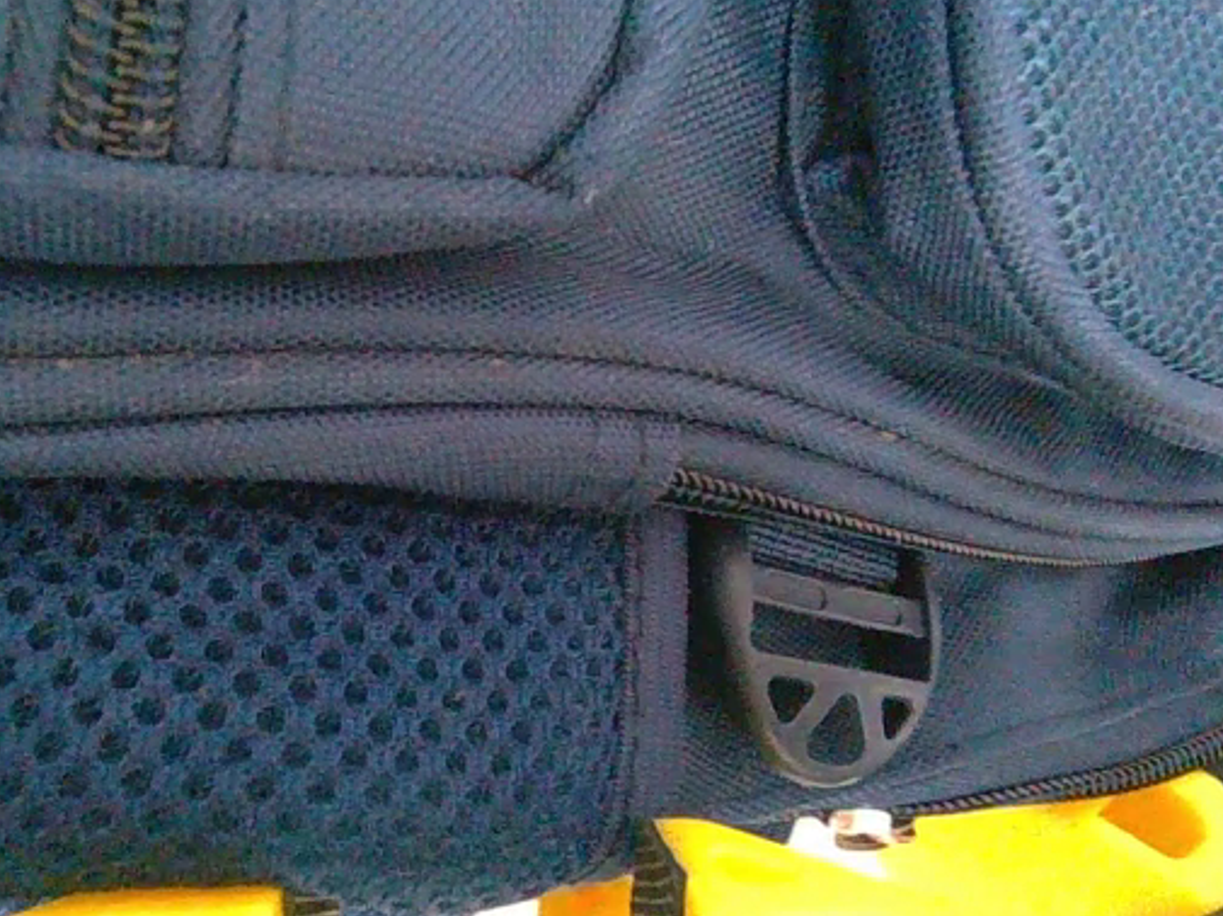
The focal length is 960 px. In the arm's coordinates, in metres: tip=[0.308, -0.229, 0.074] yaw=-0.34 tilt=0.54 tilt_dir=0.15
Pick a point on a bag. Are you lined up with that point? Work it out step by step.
Bag: pixel (369, 422)
Going straight down, the gripper lands at: (487, 866)
Gap right in the image ≈ -0.011 m
Gap up in the image ≈ 0.045 m
Image right, in the arm's axes = (cos(yaw), sin(yaw)) = (cos(-0.34), sin(-0.34)) = (0.943, -0.333)
Image up, in the arm's axes = (-sin(yaw), cos(yaw)) = (0.333, 0.943)
Move = gap right · image right + gap up · image up = -0.011 · (0.943, -0.333) + 0.045 · (0.333, 0.943) = (0.005, 0.046) m
Target = tip + move = (0.308, -0.229) + (0.005, 0.046) = (0.313, -0.183) m
Length of the move = √(0.005² + 0.046²) = 0.046 m
Lined up (within 0.02 m)? 0.046 ≥ 0.02, so no
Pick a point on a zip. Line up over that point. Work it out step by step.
Zip: pixel (693, 490)
Going straight down, the gripper lands at: (487, 866)
Gap right in the image ≈ 0.021 m
Gap up in the image ≈ 0.036 m
Image right, in the arm's axes = (cos(yaw), sin(yaw)) = (cos(-0.34), sin(-0.34)) = (0.943, -0.333)
Image up, in the arm's axes = (-sin(yaw), cos(yaw)) = (0.333, 0.943)
Move = gap right · image right + gap up · image up = 0.021 · (0.943, -0.333) + 0.036 · (0.333, 0.943) = (0.032, 0.027) m
Target = tip + move = (0.308, -0.229) + (0.032, 0.027) = (0.340, -0.202) m
Length of the move = √(0.032² + 0.027²) = 0.042 m
Lined up before moving (within 0.02 m)? 0.042 ≥ 0.02, so no
